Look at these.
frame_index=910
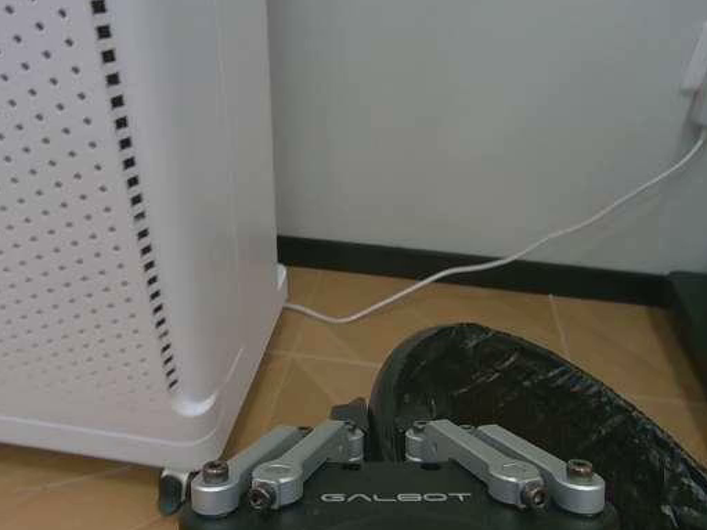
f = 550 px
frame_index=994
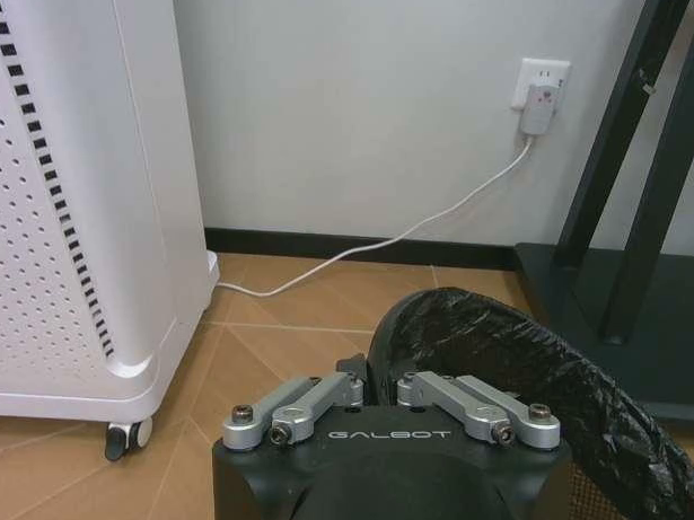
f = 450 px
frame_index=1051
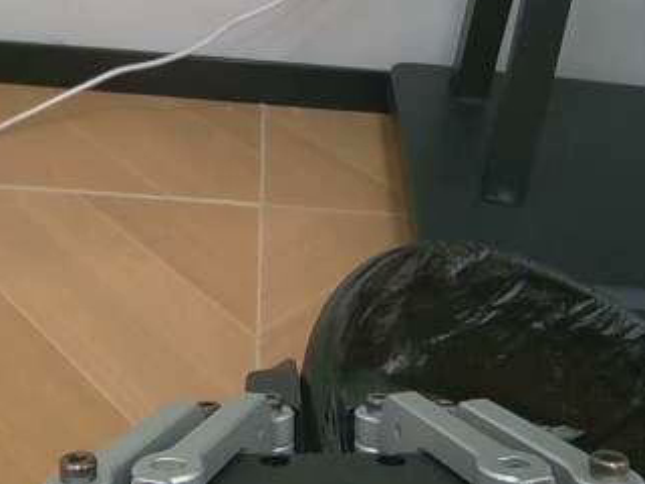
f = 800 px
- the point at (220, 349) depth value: 69.5 cm
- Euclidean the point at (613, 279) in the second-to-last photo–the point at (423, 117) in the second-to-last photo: 46.6 cm
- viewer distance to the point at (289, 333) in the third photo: 72.2 cm
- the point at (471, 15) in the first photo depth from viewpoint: 74.7 cm
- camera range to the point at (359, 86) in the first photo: 81.8 cm
